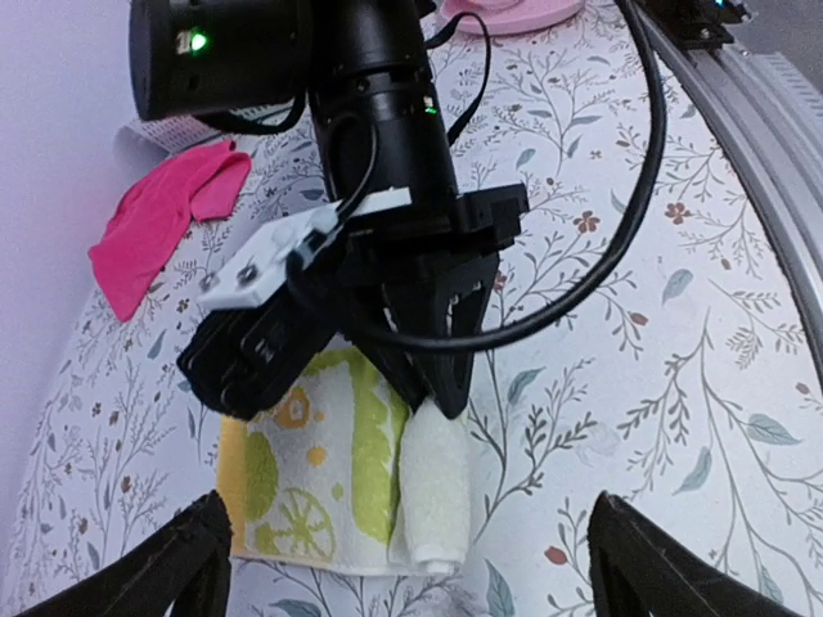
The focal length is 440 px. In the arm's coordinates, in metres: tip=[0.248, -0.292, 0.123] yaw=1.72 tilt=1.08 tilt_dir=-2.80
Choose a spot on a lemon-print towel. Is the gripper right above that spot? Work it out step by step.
Lemon-print towel: at (306, 478)
Going straight down, the gripper lands at: (495, 542)
Error right in the image ≈ -0.102 m
Error up in the image ≈ 0.037 m
Image right, in the arm's axes = (cos(yaw), sin(yaw)) = (cos(1.72), sin(1.72)) = (-0.149, 0.989)
Image up, in the arm's axes = (-sin(yaw), cos(yaw)) = (-0.989, -0.149)
Move = error right * image right + error up * image up = -0.102 * (-0.149, 0.989) + 0.037 * (-0.989, -0.149) = (-0.021, -0.106) m
Target = tip + move = (0.248, -0.292) + (-0.021, -0.106) = (0.227, -0.398) m
Length of the move = sqrt((-0.021)^2 + (-0.106)^2) = 0.108 m
Lined up (within 0.02 m)? 0.108 >= 0.02, so no
